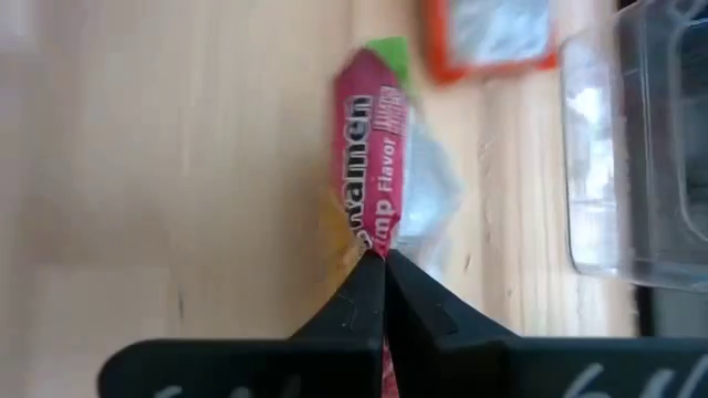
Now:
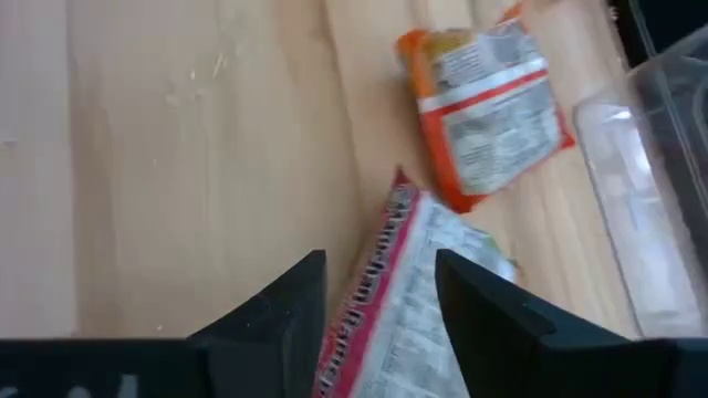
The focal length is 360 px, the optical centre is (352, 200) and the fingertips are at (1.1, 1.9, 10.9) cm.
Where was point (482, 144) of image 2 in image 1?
[478, 9]
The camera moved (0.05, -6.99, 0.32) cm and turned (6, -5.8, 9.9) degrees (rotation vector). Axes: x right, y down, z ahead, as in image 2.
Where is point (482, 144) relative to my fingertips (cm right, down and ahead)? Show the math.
Same point in image 1: (478, 9)
Lens distortion: small
Corrected for the turn = (478, 9) rotated by (-6, 5.8, -9.9) degrees = (481, 28)
Parallax in y = 28 - 144 = -116 px
Pixels from centre = 28 - 200 = -172 px
Depth = (focal length * move down - pixels from centre * move ahead) / parallax = (360 * (-6.99) - (-172) * 0.32) / (-116) = (-2516.4 - (-55.04)) / (-116) = -2461.36 / (-116) = 21.2 cm
Right of the camera ≈ 7.8 cm
Down from the camera ≈ -3.4 cm
From the fingertips = (right, down, depth) - fingertips = (7.8, -3.4, 21.2) - (1.1, 1.9, 10.9) = (6.7, -5.3, 10.3) cm
Would the fingertips close on that exact spot? no
